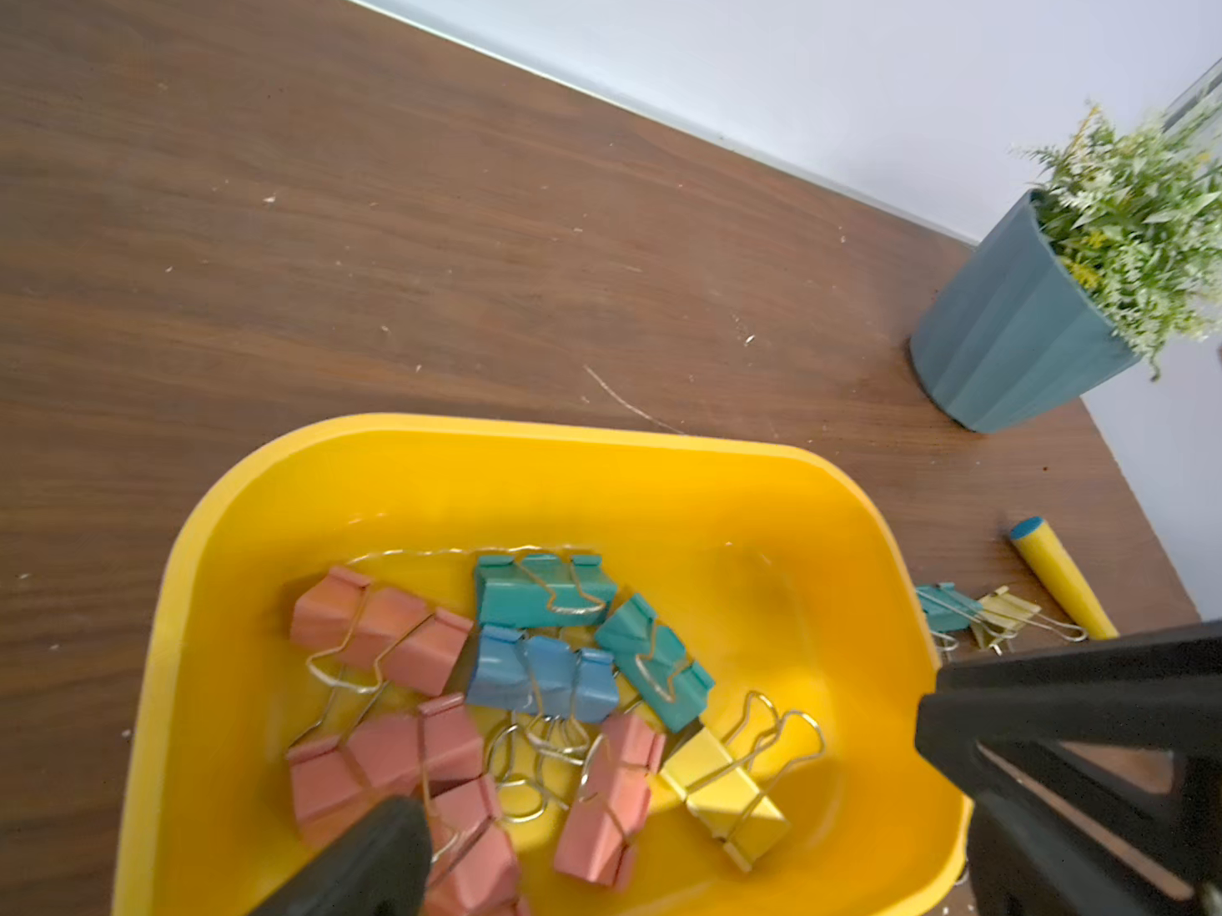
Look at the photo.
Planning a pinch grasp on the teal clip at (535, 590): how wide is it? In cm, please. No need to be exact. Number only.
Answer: 3
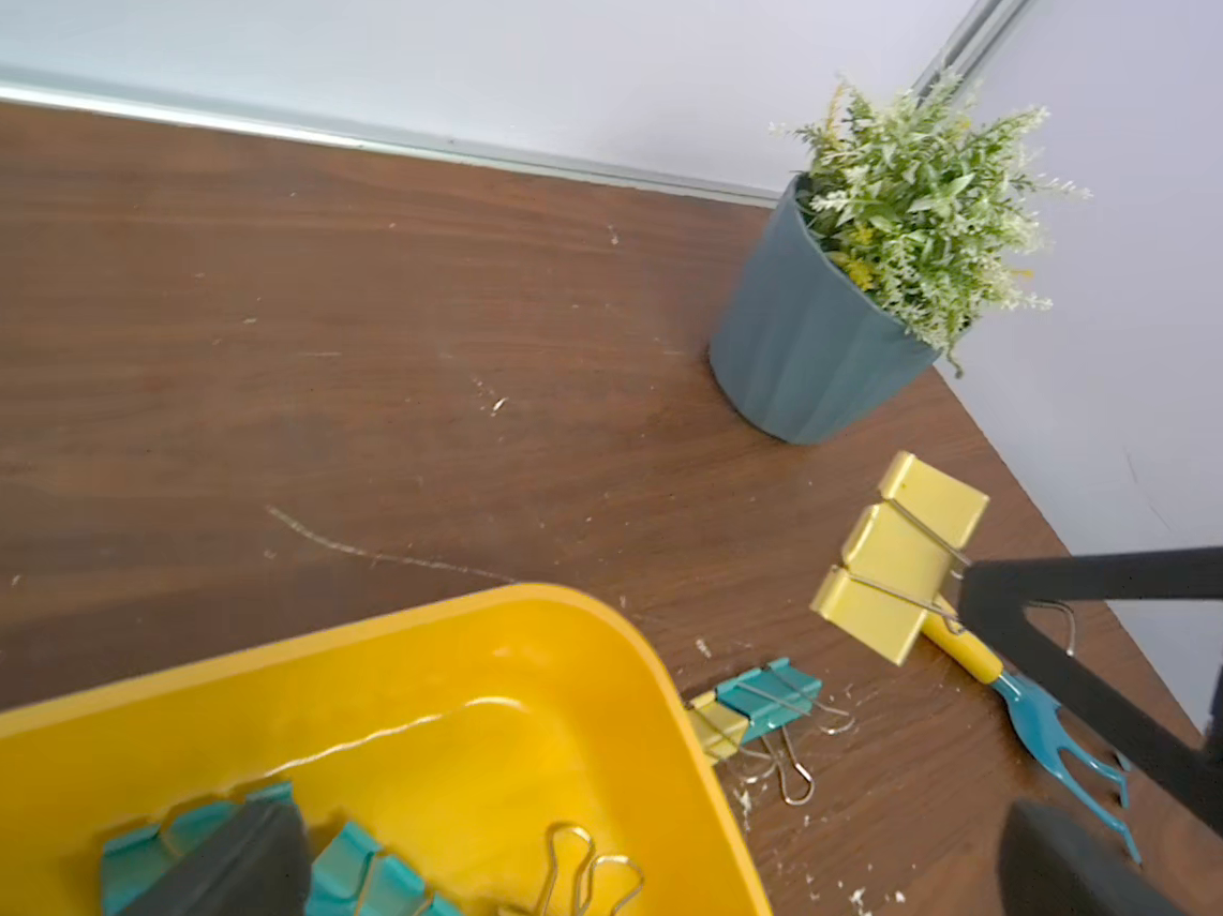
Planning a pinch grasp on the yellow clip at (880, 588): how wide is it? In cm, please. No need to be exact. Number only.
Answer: 3
